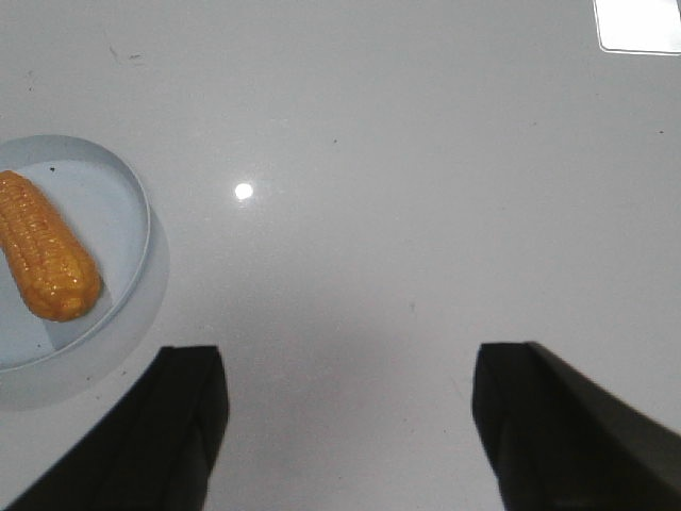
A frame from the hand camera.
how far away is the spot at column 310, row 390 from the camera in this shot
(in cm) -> 34.5
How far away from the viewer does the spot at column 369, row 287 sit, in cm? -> 37.2
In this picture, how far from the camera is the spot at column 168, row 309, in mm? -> 370
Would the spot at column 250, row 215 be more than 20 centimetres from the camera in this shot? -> yep
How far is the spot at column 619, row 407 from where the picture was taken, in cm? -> 8.4
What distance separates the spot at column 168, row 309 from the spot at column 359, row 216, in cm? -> 15.3
